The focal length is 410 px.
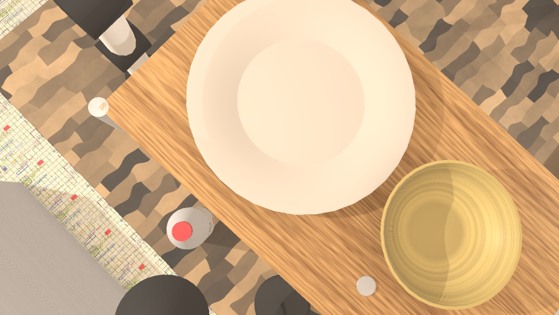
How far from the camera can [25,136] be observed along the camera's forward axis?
4.832 feet

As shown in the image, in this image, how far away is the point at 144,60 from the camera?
0.734m

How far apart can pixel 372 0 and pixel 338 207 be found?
0.671 m

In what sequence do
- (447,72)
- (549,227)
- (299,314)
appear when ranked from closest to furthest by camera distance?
(549,227)
(299,314)
(447,72)

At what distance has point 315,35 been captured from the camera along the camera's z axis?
44.3 cm

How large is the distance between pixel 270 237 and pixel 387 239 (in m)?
0.119

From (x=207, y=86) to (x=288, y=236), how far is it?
176 millimetres

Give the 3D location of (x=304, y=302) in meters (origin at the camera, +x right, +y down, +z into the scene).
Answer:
(0.050, 0.294, 0.825)

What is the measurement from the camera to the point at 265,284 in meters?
0.823

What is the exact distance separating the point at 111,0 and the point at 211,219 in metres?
0.436

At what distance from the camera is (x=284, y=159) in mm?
428

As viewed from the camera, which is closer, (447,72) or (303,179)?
(303,179)

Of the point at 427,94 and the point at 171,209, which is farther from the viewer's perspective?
the point at 171,209

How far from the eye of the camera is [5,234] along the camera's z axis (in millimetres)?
1096

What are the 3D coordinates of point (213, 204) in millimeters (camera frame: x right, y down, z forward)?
(-68, 48, 420)

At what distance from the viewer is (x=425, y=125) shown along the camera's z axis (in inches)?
17.69

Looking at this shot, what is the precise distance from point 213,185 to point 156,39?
1.859 ft

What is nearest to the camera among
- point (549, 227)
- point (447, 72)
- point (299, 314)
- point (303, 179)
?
point (303, 179)

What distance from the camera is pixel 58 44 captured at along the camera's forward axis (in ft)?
2.799

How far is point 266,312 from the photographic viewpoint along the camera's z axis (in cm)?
81.6

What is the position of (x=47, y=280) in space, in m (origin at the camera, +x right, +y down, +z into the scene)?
(-0.619, 0.327, 1.085)

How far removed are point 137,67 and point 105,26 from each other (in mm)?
236
